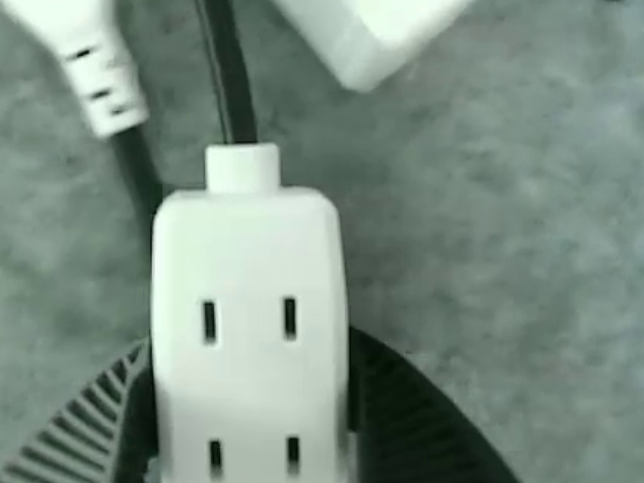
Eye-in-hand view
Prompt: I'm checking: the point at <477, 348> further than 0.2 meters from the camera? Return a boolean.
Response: False

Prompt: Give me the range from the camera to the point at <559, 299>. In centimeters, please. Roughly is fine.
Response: ~13 centimeters.

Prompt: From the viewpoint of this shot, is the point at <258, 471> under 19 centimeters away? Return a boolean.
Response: True

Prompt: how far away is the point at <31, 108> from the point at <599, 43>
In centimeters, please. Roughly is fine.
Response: ~9 centimeters.

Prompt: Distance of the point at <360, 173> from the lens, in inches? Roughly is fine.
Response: ~5 inches.

